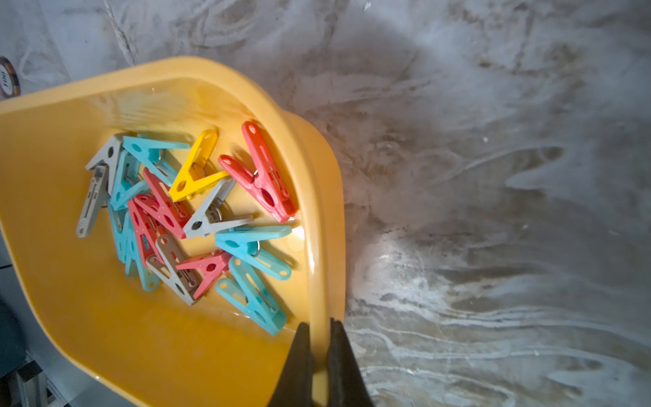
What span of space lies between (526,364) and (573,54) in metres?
0.131

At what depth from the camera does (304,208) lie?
0.067 metres

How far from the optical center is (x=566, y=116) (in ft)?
0.295

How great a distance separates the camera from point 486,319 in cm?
12.0

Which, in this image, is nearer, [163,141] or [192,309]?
[163,141]

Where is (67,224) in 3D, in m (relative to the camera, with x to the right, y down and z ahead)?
(-0.201, 0.015, 0.176)

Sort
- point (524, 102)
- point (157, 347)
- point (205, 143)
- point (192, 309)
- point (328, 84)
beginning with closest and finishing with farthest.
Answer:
point (524, 102), point (328, 84), point (205, 143), point (157, 347), point (192, 309)

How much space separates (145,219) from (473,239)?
0.218 metres

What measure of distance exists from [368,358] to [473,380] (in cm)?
5.9

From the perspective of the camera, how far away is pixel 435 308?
0.129m

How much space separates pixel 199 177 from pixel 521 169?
0.173 metres

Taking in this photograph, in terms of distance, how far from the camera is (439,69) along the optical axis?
0.101 m

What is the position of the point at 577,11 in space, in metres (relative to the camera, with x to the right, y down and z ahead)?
(0.088, -0.063, 0.082)

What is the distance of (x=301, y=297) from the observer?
152 millimetres

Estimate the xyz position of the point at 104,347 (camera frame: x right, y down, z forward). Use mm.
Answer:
(-159, 96, 163)

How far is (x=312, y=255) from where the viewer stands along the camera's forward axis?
6.9 cm

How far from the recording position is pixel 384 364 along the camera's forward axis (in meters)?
0.151

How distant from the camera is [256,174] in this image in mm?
137

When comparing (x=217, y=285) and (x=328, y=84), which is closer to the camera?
(x=328, y=84)

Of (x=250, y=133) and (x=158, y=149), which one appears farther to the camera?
(x=158, y=149)

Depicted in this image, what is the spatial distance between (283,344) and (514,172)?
16.0 centimetres

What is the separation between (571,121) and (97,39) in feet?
0.962

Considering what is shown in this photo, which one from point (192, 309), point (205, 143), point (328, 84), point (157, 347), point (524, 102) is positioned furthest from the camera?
point (192, 309)
